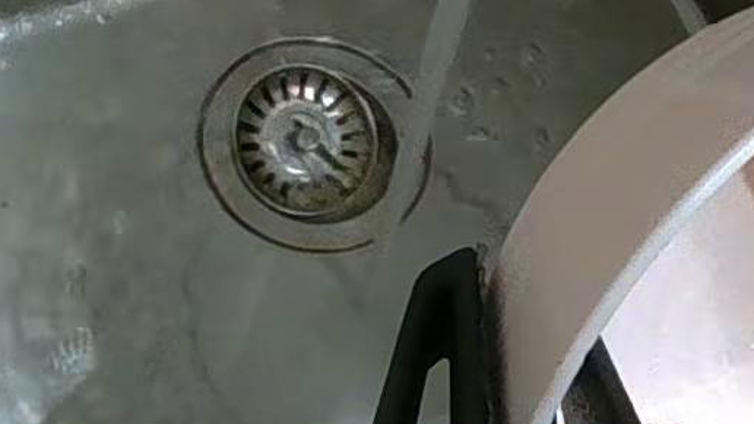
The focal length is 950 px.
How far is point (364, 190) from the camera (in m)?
0.489
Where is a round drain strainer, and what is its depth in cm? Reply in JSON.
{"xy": [303, 123], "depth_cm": 49.5}
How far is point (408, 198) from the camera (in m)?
0.490
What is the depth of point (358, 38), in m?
0.510
